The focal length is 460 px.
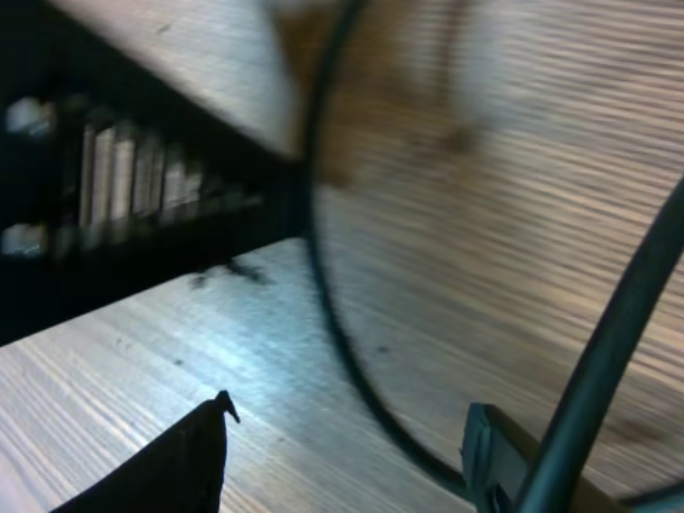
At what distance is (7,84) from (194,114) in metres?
0.033

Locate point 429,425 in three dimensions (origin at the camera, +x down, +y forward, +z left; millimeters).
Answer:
(56, 152, -29)

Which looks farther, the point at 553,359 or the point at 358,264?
the point at 358,264

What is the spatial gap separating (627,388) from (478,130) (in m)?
0.082

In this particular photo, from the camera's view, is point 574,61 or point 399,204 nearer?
point 574,61

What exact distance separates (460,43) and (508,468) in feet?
0.366

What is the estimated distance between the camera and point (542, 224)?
12.7cm

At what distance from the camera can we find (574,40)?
11.7 centimetres

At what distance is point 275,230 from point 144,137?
0.121ft

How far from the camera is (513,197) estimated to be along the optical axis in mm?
130

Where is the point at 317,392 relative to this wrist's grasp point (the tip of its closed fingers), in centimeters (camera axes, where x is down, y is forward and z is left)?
(1.6, 7.9, 1.1)

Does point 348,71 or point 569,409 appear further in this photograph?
point 348,71

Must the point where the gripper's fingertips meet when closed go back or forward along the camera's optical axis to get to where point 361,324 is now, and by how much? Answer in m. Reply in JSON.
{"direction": "forward", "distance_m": 0.066}

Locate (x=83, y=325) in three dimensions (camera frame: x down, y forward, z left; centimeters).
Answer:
(3.7, 24.6, 13.7)

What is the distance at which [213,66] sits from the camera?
17.8cm

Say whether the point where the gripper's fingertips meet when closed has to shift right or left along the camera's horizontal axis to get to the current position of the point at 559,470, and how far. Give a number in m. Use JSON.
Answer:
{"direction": "right", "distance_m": 0.028}

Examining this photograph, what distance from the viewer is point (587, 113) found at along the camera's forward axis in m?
0.118

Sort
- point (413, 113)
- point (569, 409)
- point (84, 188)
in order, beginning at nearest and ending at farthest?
point (569, 409) < point (84, 188) < point (413, 113)

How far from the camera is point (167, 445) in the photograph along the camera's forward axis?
7.2cm

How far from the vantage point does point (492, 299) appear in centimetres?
13.6

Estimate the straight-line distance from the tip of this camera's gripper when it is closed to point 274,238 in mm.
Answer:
48

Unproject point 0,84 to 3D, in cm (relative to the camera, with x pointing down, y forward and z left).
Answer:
(-2.6, 7.1, 5.2)

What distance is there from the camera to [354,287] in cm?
16.0

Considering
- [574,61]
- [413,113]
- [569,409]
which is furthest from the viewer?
[413,113]

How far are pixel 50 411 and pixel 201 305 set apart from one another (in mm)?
154

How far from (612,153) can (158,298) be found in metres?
0.186

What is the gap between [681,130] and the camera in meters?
0.108
